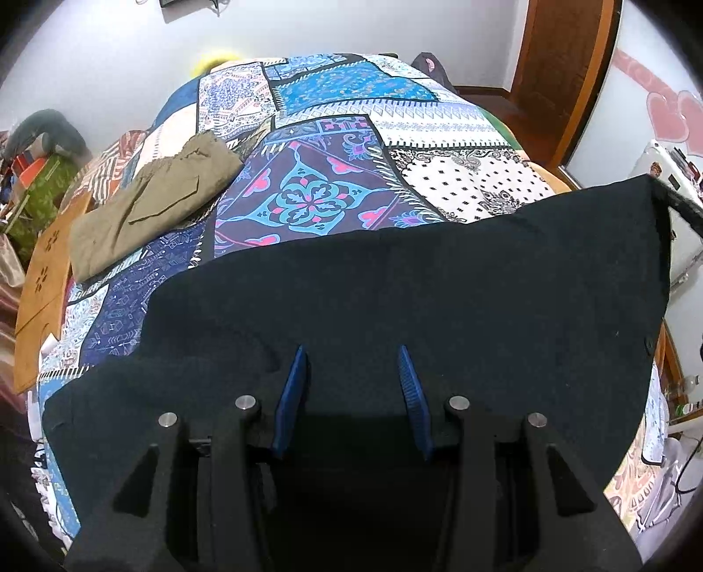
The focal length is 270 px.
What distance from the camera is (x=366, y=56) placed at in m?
0.483

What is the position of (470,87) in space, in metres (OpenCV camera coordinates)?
(0.943, -1.567, 1.571)

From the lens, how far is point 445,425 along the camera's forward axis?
0.224 feet

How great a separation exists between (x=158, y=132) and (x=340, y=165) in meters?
0.509

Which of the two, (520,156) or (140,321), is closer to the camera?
(140,321)

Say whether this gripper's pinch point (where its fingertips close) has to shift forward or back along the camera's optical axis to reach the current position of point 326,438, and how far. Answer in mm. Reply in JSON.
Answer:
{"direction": "back", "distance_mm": 23}

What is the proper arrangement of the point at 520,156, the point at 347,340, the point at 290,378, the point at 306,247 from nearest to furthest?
the point at 290,378 < the point at 347,340 < the point at 306,247 < the point at 520,156

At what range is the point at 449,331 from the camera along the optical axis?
13.4 centimetres

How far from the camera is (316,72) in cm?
46.3

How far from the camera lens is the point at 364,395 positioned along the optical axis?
4.57 inches

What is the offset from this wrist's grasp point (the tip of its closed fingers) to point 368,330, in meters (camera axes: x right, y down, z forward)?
(0.008, -0.013, 0.001)

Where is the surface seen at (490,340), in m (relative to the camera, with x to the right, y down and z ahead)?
(0.075, 0.030, 0.132)

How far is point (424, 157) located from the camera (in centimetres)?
30.4

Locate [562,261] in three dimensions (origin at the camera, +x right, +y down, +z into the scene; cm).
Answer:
(15.0, -1.7, 15.0)

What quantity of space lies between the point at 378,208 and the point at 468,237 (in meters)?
0.099

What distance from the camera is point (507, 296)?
0.142 metres

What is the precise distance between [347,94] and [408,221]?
0.948 ft

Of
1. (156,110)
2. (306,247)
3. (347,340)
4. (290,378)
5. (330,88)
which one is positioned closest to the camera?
(290,378)

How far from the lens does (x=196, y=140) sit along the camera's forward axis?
34.6 centimetres

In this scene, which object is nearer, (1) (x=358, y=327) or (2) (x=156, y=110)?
(1) (x=358, y=327)

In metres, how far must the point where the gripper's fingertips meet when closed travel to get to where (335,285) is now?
0.038

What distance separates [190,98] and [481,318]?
72.8cm

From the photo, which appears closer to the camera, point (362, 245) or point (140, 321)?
point (362, 245)

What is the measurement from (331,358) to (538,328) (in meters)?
0.123

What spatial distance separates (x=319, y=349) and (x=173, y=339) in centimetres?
8.5

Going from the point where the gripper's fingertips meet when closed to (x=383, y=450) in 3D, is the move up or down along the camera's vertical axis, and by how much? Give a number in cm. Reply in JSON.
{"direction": "down", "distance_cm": 3.9}

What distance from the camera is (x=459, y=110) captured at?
1.179ft
